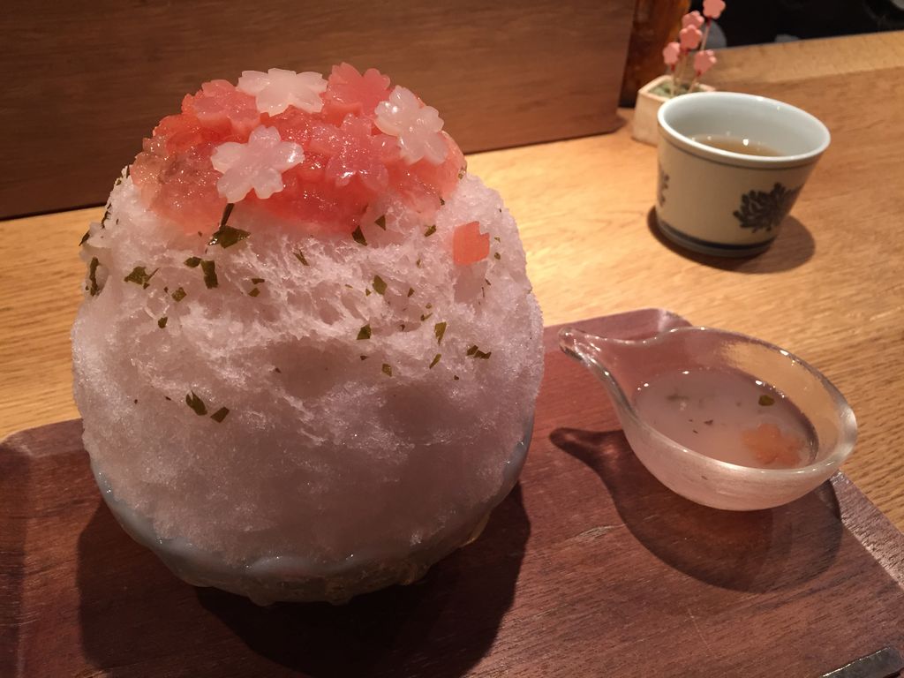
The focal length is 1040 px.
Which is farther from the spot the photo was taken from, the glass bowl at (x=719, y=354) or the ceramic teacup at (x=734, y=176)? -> the ceramic teacup
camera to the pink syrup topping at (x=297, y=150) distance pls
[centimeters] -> 28.5 centimeters
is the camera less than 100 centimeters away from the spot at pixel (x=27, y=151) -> yes
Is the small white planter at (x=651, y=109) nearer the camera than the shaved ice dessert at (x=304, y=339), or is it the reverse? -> the shaved ice dessert
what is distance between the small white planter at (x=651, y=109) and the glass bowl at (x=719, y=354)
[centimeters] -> 24.4 centimeters
